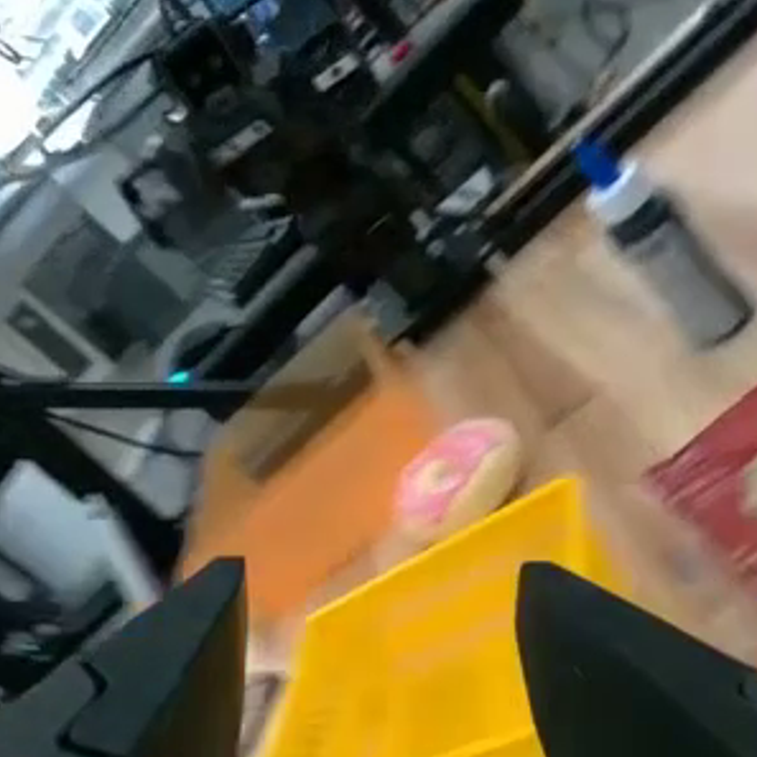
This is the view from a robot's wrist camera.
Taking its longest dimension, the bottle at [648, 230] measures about 12 centimeters.
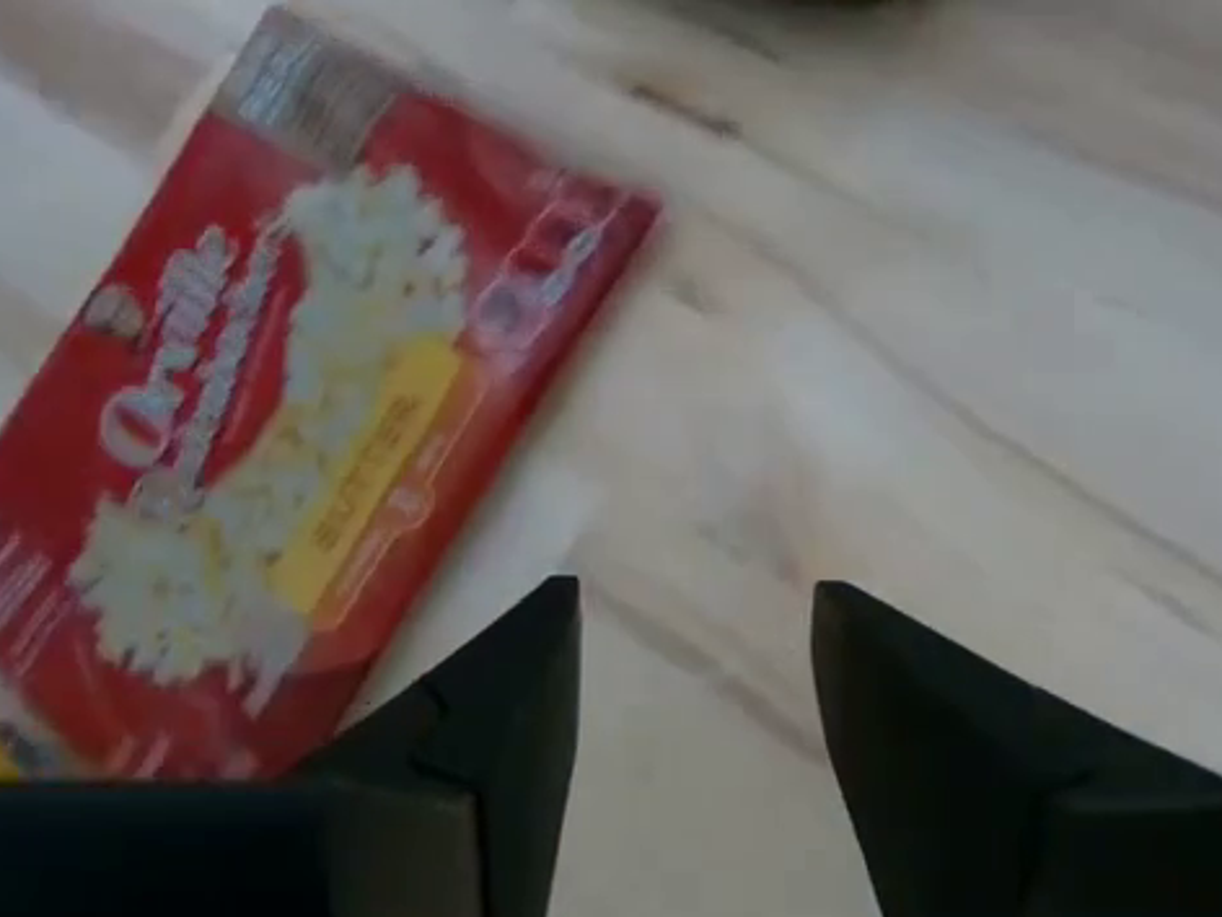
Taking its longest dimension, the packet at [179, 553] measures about 16 centimeters.
